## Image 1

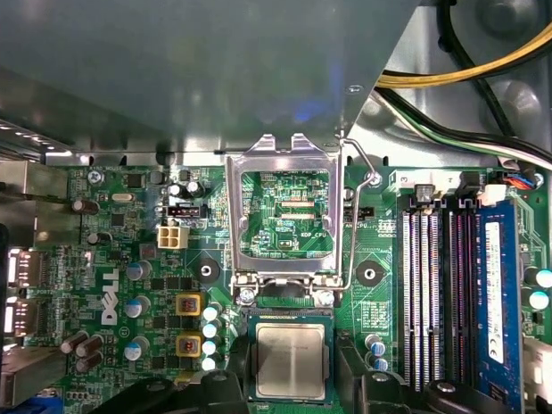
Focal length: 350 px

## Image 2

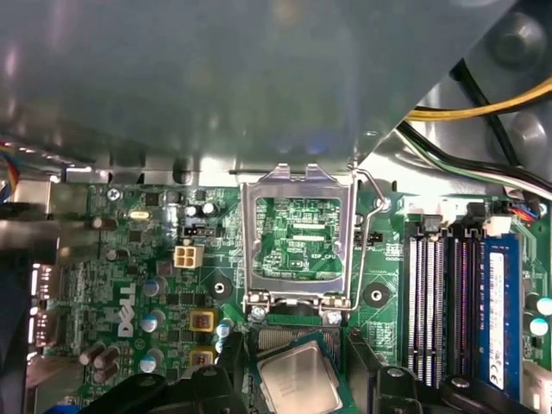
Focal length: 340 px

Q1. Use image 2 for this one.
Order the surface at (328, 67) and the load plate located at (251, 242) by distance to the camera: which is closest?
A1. The surface at (328, 67), by the look of it.

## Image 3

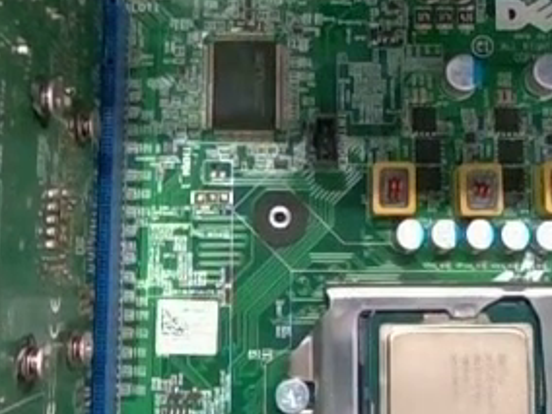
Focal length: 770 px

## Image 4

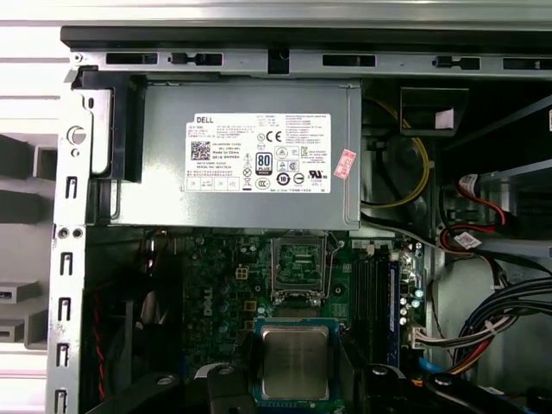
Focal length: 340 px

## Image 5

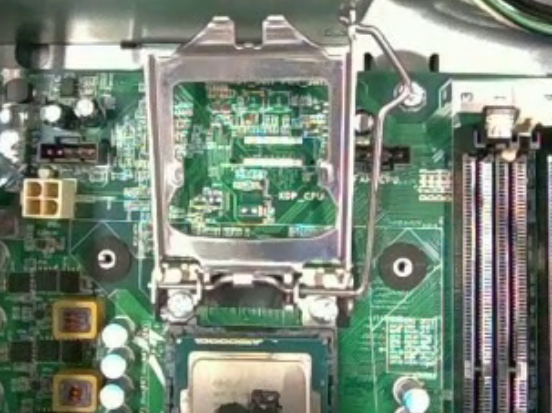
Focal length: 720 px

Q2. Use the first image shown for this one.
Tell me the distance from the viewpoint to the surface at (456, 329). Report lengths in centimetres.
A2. I'd say 15.0 centimetres.

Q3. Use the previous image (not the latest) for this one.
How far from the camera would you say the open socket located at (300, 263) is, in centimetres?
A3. It's roughly 31.8 centimetres from the lens.

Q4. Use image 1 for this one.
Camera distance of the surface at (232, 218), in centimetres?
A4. 15.0 centimetres.

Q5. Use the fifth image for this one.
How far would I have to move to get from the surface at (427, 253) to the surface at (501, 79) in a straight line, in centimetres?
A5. My estimate is 4.8 centimetres.

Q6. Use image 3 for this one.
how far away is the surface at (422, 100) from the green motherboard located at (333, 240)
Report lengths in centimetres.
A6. Around 3.7 centimetres, point to point.

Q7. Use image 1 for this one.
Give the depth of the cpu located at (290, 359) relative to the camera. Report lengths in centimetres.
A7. 15.2 centimetres, roughly.

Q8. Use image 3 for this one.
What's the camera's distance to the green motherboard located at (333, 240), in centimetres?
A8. It's about 16.6 centimetres away.

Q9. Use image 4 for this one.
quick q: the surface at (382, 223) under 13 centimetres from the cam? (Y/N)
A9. N.

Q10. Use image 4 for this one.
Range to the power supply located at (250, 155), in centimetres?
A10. Around 18.1 centimetres.

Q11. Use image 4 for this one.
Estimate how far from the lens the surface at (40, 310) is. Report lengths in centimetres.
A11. 30.7 centimetres or so.

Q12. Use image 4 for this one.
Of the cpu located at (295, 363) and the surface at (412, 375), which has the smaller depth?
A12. Pretty sure it's the cpu located at (295, 363).

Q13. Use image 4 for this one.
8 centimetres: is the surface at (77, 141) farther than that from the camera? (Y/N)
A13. Y.

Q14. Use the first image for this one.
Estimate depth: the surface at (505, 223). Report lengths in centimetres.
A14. Maybe 13.2 centimetres.

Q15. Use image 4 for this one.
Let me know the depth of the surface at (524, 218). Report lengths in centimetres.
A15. About 32.0 centimetres.

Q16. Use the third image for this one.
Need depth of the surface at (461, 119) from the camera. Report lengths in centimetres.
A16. Roughly 16.7 centimetres.

